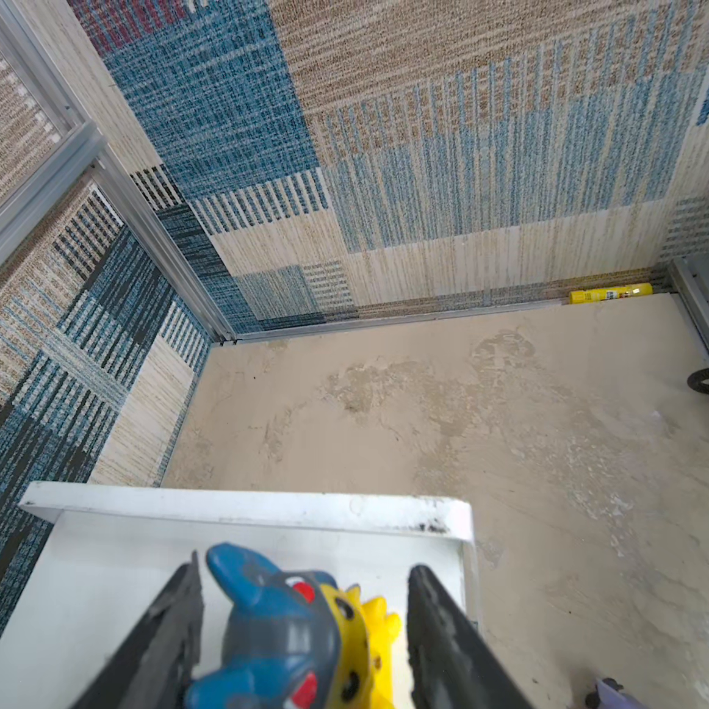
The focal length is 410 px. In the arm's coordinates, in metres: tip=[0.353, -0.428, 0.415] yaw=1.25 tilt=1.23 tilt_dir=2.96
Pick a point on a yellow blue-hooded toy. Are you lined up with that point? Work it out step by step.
Yellow blue-hooded toy: at (295, 640)
Where the gripper would land if it went straight down: (309, 595)
Offset right in the image: about -0.003 m
Offset up in the image: about -0.008 m
Image right, in the arm's axes = (cos(yaw), sin(yaw)) = (cos(1.25), sin(1.25)) = (0.315, 0.949)
Image up, in the arm's axes = (-sin(yaw), cos(yaw)) = (-0.949, 0.315)
Move = offset right * image right + offset up * image up = -0.003 * (0.315, 0.949) + (-0.008) * (-0.949, 0.315) = (0.007, -0.005) m
New position = tip + move = (0.353, -0.428) + (0.007, -0.005) = (0.360, -0.433) m
Distance to move = sqrt(0.007^2 + (-0.005)^2) = 0.009 m
Lined up (within 0.02 m)? 0.009 < 0.02, so yes
